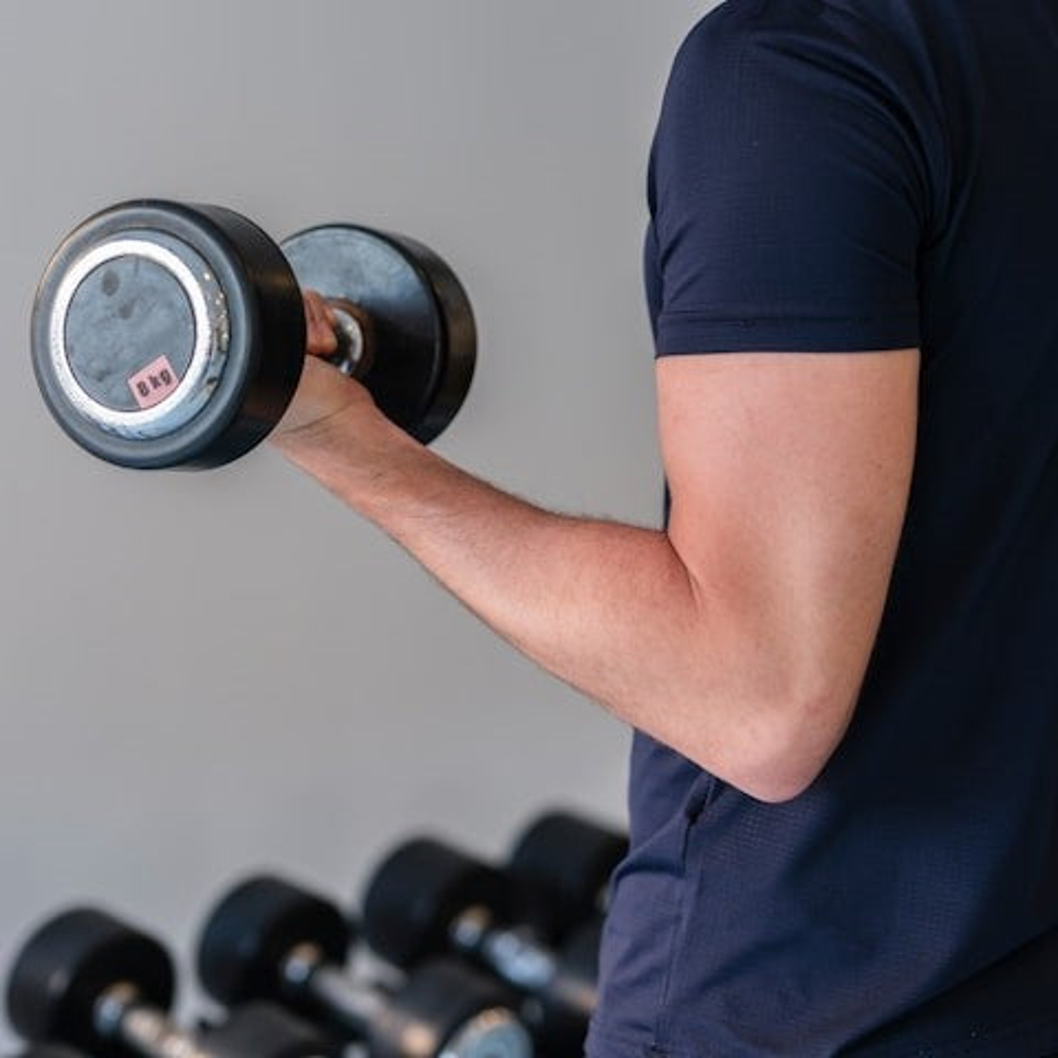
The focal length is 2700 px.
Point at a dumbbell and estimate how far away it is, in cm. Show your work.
Position in the image: (234, 331)
Edges: (31, 336), (472, 322)
Span in the image = √((472 − 31)² + (336 − 322)²) = 441 px
Physical span ≈ 20.5 cm
Depth = focal length × physical span / span in the image = 2700 × 20.5 / 441 = 125.5 cm
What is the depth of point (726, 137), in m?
1.132
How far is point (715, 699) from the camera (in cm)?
115.6
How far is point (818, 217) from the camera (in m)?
1.112
